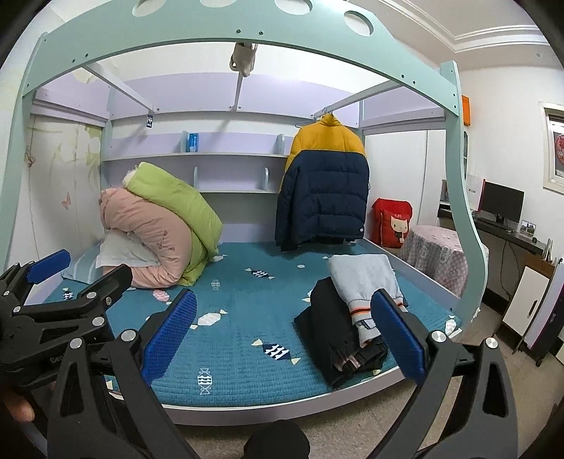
How far from the camera would you say the point at (380, 262) is? In camera coordinates, the point at (380, 262) has a depth of 2.2 feet.
I want to know how far the point at (293, 349) is from the camera. In this image, the depth of the point at (293, 349) is roughly 2.1 feet.
Is the point at (455, 134) in front of the point at (204, 165), as seen from the camera? Write 1 for yes and 0 for no. 1
Report the point-to-point distance between the point at (455, 134) and the point at (218, 202). Taking depth into account, the point at (455, 134) and the point at (218, 202) are 4.8 feet apart.
The point at (301, 250) — depth? The distance between the camera and the point at (301, 250) comes out to 4.8 feet.
